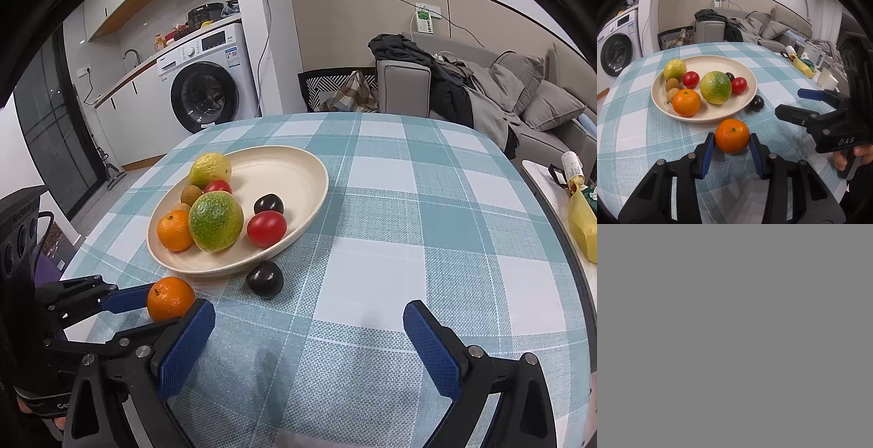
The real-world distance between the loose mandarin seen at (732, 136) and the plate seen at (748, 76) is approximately 15 cm.
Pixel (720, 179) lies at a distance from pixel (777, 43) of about 158 cm.
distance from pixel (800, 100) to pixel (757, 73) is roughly 13 cm
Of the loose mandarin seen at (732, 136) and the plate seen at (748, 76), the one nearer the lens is the loose mandarin.
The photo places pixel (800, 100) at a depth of 22 cm.
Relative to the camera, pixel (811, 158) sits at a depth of 12 cm.
